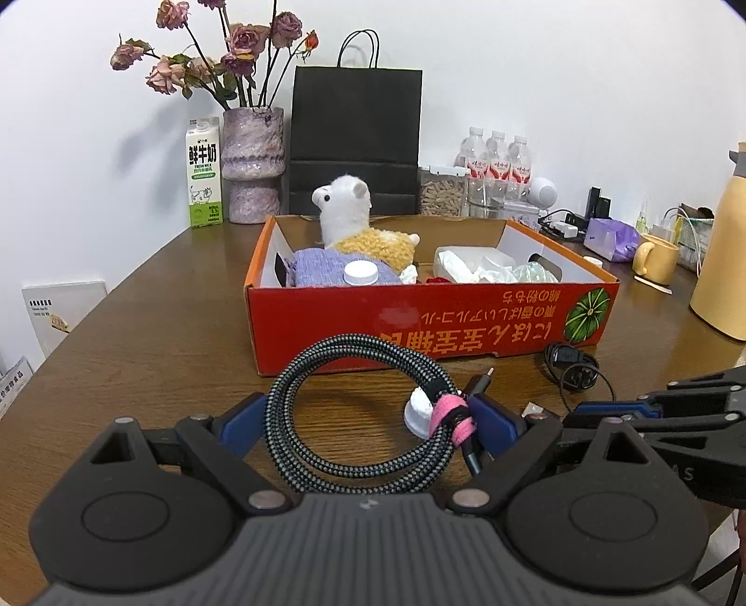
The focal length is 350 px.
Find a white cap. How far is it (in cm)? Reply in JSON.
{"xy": [361, 272], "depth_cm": 30.0}
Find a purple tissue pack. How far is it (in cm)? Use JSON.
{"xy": [615, 240], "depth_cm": 57.9}
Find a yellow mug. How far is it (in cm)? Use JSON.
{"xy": [656, 257], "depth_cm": 49.7}
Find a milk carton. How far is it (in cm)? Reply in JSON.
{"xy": [203, 133], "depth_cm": 58.6}
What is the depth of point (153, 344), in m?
0.278
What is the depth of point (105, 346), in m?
0.267
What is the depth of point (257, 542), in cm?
4.6
